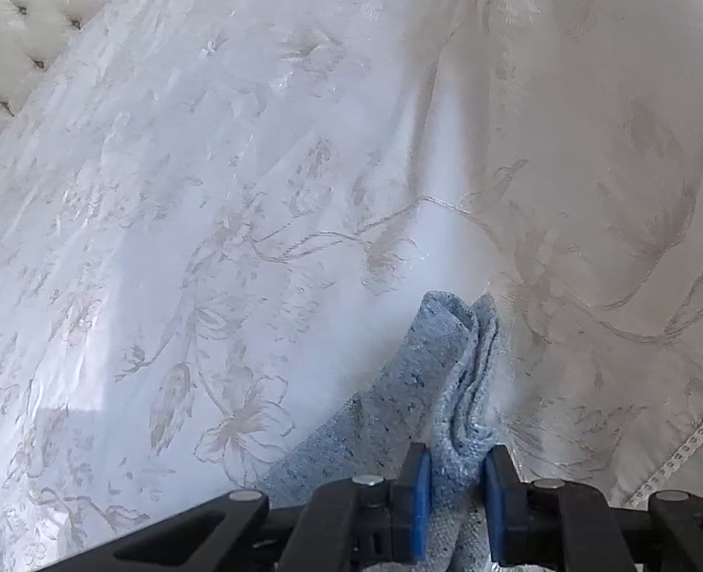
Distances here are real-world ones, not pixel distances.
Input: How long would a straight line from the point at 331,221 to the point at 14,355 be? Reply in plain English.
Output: A straight line from the point at 331,221 to the point at 14,355 would be 53.9 cm long.
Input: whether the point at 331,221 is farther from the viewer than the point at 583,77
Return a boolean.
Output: true
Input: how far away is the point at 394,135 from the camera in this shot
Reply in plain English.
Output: The camera sees the point at 394,135 at a depth of 36.7 cm.
